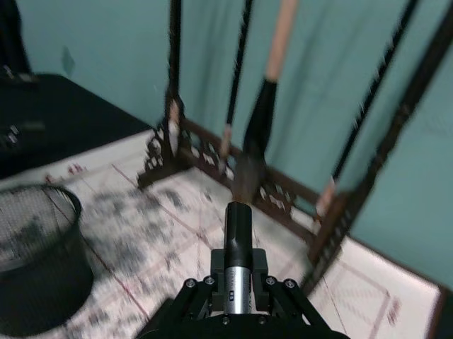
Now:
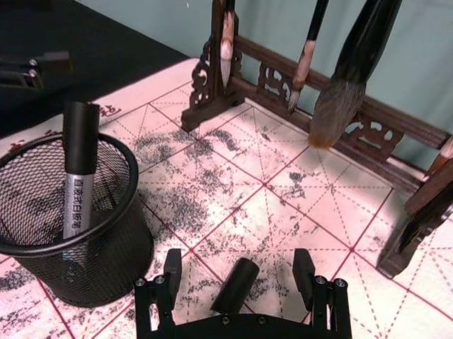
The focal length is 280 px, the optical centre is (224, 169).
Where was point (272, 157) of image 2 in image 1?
[210, 213]
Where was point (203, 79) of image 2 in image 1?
[157, 149]
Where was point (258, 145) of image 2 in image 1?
[200, 203]
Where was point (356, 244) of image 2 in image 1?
hidden
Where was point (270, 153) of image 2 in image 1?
[208, 210]
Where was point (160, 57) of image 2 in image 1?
[126, 127]
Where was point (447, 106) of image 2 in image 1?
[344, 176]
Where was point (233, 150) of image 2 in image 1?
[178, 206]
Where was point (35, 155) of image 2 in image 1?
[2, 203]
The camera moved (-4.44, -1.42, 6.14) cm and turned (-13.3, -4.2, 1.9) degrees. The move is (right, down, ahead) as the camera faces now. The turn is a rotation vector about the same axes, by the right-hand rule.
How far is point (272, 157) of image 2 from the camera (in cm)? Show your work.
Same point in image 1: (210, 213)
Lens distortion: small
Without the rotation = (210, 213) rotated by (13.3, 4.2, -1.9) degrees = (231, 148)
Parallax in x = 231 - 272 = -41 px
Pixels from centre = 231 - 224 = 7 px
Depth = (focal length * move right - pixels from centre * move ahead) / parallax = (280 * (-4.44) - 7 * 6.14) / (-41) = (-1243.2 - 42.98) / (-41) = -1286.18 / (-41) = 31.4 cm
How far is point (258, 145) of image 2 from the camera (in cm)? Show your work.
Same point in image 1: (200, 203)
Lens distortion: small
Without the rotation = (200, 203) rotated by (13.3, 4.2, -1.9) degrees = (221, 138)
Parallax in x = 221 - 258 = -37 px
Pixels from centre = 221 - 224 = -3 px
Depth = (focal length * move right - pixels from centre * move ahead) / parallax = (280 * (-4.44) - (-3) * 6.14) / (-37) = (-1243.2 - (-18.42)) / (-37) = -1224.78 / (-37) = 33.1 cm
